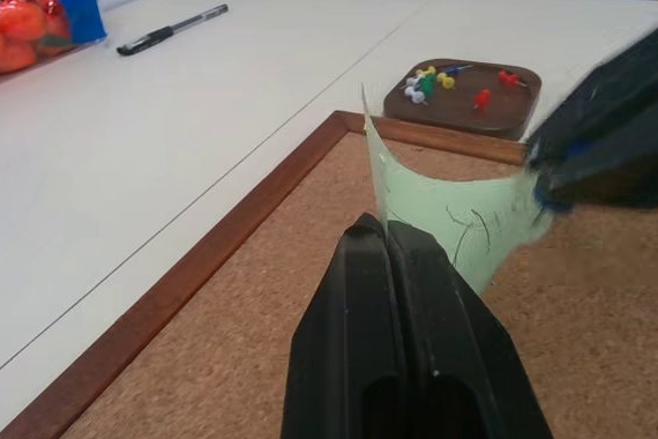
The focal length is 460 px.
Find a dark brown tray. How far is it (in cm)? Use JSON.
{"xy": [507, 114], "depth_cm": 26.3}
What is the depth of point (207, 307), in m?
0.175
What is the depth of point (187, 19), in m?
0.525
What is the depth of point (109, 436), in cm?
14.1
